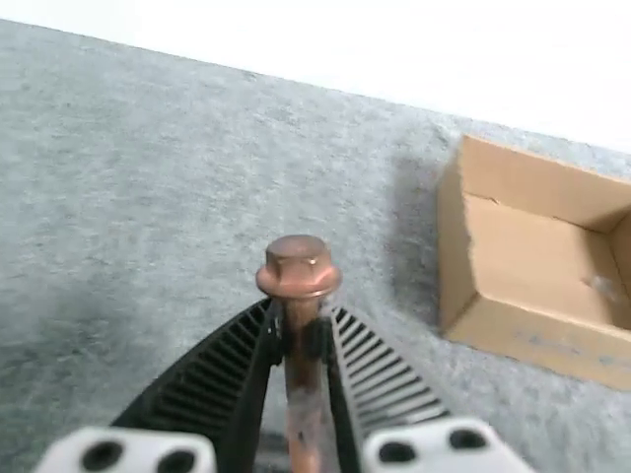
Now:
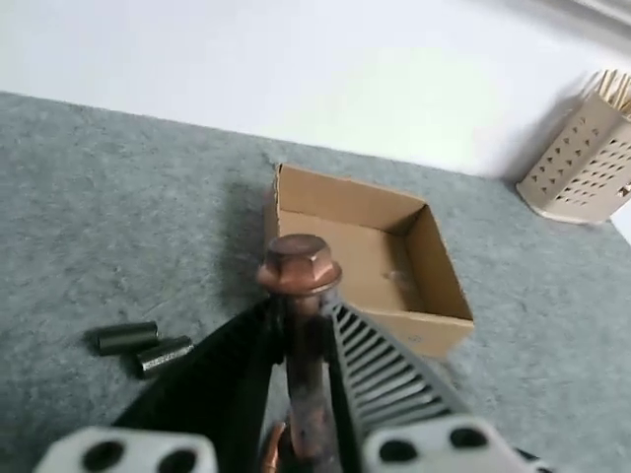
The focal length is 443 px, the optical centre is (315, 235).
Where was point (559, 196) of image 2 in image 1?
out of view
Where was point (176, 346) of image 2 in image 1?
hidden
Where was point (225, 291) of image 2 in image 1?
[395, 278]
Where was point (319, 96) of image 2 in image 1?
[510, 61]
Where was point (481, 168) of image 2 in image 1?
out of view
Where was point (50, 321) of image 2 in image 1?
[221, 288]
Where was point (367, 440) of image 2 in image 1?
on the gripper
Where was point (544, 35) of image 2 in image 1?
out of view
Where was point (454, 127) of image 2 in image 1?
out of view
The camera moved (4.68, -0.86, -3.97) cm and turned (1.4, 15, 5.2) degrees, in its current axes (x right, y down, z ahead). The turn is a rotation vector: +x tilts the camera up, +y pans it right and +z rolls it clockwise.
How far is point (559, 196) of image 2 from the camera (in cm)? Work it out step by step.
In image 1: out of view, so can't triangulate
Depth ≈ 58.4 cm
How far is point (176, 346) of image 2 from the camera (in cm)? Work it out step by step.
In image 1: hidden, so can't triangulate
Depth ≈ 28.2 cm
